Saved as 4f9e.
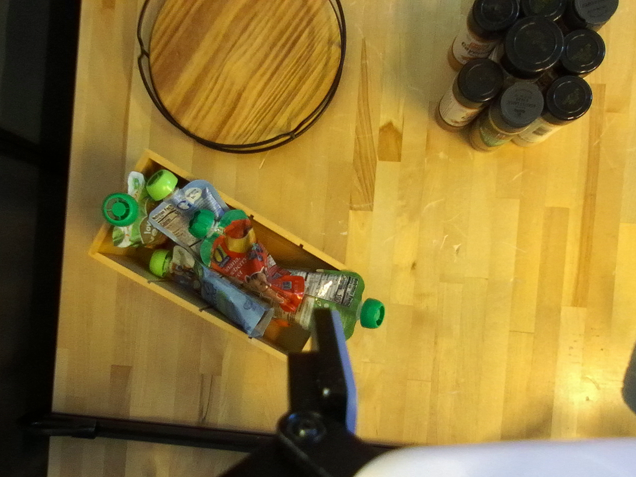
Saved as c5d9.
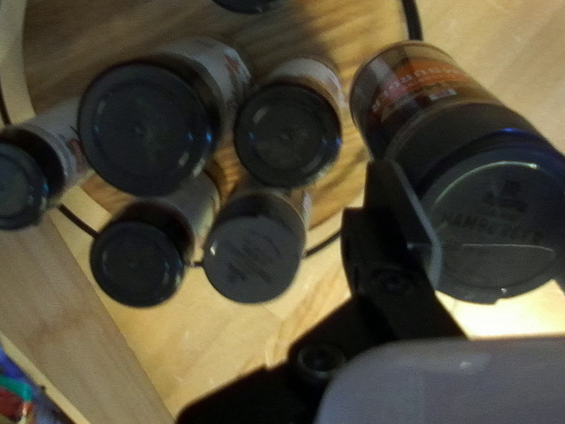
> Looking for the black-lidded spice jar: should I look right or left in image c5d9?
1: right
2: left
2
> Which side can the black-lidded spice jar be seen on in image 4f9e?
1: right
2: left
1
